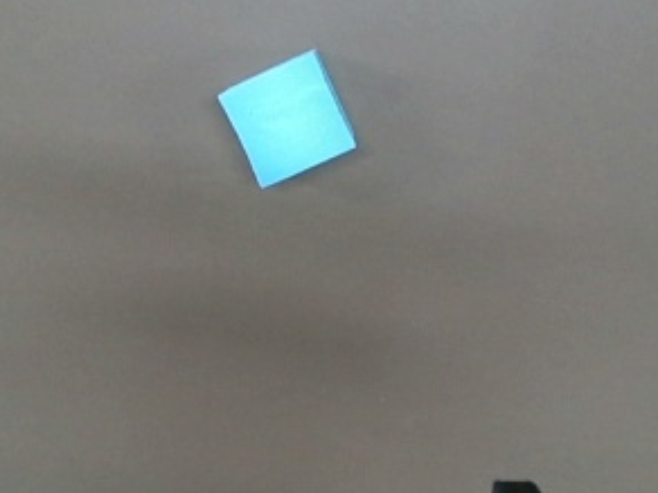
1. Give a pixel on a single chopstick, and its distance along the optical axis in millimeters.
single chopstick not found
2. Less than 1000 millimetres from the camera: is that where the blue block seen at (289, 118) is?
yes
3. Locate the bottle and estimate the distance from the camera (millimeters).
not in frame
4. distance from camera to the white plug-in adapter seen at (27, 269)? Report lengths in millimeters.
white plug-in adapter not found
